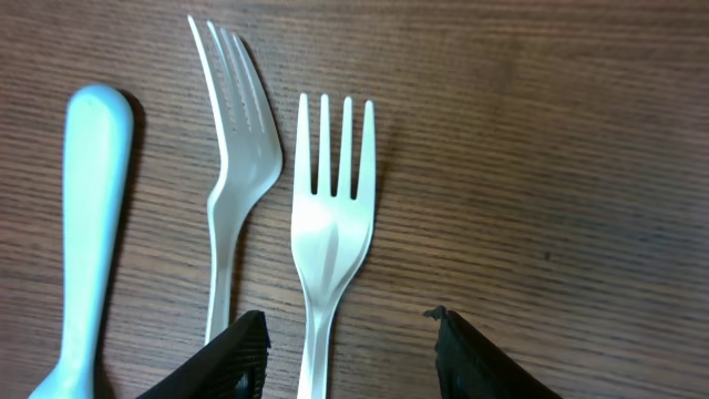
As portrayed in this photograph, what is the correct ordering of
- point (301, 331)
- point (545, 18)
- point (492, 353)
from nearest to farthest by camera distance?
1. point (492, 353)
2. point (545, 18)
3. point (301, 331)

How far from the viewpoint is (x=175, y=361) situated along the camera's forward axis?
133 millimetres

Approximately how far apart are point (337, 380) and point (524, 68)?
120 millimetres

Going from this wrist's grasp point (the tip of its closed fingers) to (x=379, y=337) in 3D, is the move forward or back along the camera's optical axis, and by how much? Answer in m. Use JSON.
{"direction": "forward", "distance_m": 0.029}

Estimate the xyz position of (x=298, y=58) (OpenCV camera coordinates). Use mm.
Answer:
(-18, -45, 113)

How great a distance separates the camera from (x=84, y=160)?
11.9 centimetres

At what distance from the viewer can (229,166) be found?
11.4 centimetres

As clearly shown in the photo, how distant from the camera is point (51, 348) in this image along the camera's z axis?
139 mm

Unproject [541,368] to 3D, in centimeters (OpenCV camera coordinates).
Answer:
(6.2, 5.6, 11.9)

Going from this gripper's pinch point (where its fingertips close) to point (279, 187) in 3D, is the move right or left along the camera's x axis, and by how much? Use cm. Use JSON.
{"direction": "left", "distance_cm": 2.4}

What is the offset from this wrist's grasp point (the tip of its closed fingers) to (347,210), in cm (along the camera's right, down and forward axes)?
(-0.1, -3.1, 2.0)

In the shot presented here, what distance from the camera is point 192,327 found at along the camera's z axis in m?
0.131

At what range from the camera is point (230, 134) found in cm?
11.0

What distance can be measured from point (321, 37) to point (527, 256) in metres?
0.095

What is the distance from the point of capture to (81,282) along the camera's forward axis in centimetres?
12.7

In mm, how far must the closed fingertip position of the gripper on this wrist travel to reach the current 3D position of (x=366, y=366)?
39

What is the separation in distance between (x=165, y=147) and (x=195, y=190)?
18 millimetres

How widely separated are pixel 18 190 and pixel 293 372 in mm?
121

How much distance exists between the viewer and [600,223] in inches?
4.37

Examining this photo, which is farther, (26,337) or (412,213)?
(26,337)

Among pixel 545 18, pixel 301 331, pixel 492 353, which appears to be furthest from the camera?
pixel 301 331

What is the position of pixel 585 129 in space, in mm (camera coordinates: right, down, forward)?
(70, -22, 108)

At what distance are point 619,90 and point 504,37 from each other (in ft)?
0.123

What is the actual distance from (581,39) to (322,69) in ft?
0.254

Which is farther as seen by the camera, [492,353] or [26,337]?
[26,337]

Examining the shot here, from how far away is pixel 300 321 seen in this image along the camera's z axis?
0.126 metres
